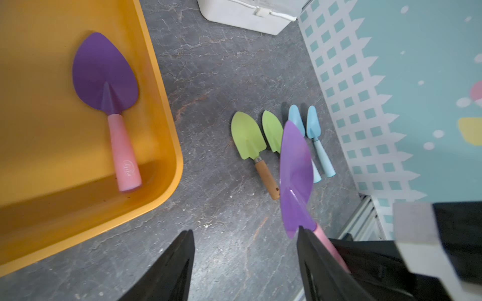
Prompt: Relative to the gripper's current aim, how far over and up or down is the purple shovel @ [103, 74]? In centimeters, please. Reply in plain English.
Response: That's 20.0 cm to the left and 6.5 cm up.

Prompt: How far does the wooden handle @ [270, 183] sit to either side of the jaws? In centimeters, please. Reply in plain English.
Response: For the wooden handle @ [270, 183]: 5.6 cm to the right.

Prompt: Distance from the jaw tips to the wooden handle @ [270, 183] along the approach axis? In centimeters, please. Reply in plain English.
Response: It's 21.5 cm.

Prompt: What forward advance puts the fingertips level with the purple shovel @ [103, 74]? In centimeters, please. Reply in plain English.
Response: 19.5 cm along the approach axis.

